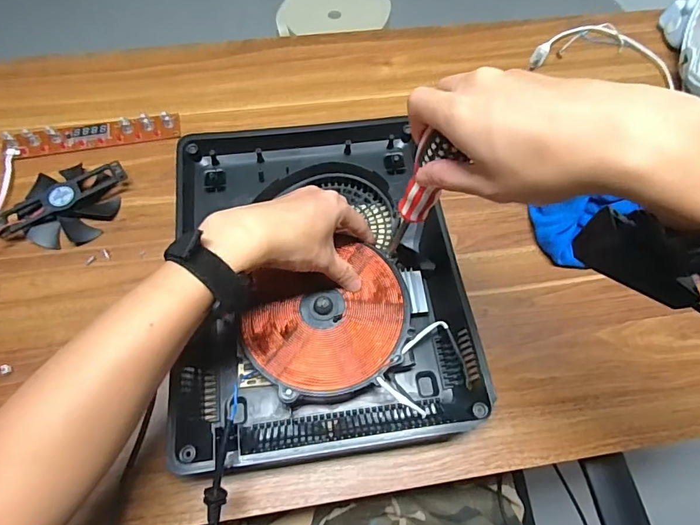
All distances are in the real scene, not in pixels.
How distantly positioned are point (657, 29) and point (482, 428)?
673 millimetres

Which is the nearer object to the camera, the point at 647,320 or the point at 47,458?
the point at 47,458

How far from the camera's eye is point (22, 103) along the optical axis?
0.583 meters

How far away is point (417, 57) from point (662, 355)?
48.6 centimetres

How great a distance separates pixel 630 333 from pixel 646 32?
52.2 cm

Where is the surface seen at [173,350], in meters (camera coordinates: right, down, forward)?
(-0.116, 0.058, 0.293)

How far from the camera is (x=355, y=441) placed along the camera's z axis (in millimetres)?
363

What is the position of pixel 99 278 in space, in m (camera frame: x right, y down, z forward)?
(-0.268, 0.017, 0.479)

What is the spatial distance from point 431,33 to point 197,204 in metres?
0.435

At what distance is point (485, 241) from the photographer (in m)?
0.515

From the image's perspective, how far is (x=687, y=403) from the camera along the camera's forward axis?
0.440m

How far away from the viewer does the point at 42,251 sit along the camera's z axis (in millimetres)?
485

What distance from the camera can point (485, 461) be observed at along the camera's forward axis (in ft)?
1.367

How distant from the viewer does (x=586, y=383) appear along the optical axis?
1.460 feet

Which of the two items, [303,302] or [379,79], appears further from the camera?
[379,79]

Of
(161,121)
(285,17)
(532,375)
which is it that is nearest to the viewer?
(532,375)

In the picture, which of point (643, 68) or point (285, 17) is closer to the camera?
point (643, 68)

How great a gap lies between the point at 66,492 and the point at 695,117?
1.212 ft

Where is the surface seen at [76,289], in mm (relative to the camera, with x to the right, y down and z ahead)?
(-289, 29, 473)

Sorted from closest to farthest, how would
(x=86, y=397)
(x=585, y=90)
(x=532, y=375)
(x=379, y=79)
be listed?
(x=585, y=90)
(x=86, y=397)
(x=532, y=375)
(x=379, y=79)

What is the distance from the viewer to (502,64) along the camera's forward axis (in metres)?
0.643

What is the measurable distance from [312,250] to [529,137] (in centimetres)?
18.7

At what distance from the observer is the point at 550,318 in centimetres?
47.1
